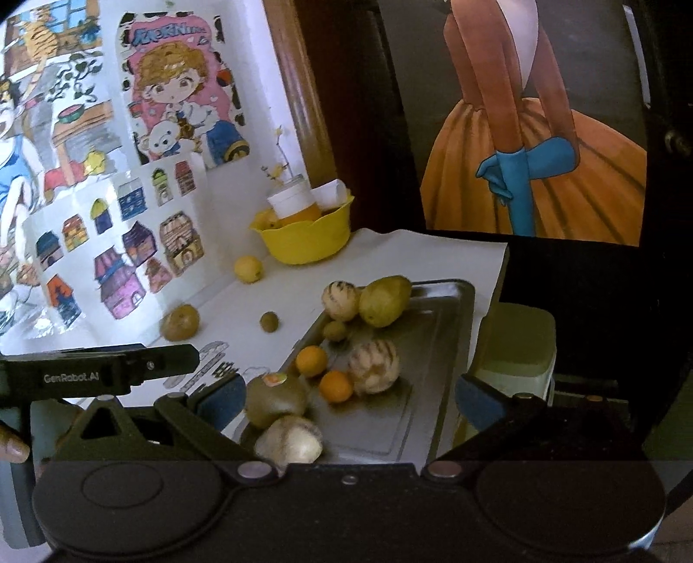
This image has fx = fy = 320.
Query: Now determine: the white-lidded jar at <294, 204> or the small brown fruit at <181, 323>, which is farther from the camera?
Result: The white-lidded jar
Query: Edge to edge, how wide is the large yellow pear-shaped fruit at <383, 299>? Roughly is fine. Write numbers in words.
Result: Five centimetres
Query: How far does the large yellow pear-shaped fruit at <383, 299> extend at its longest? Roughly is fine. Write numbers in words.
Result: Seven centimetres
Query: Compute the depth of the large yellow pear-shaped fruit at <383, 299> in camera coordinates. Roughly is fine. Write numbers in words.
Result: Thirty-eight centimetres
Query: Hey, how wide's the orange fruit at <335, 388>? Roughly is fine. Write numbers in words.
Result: Three centimetres
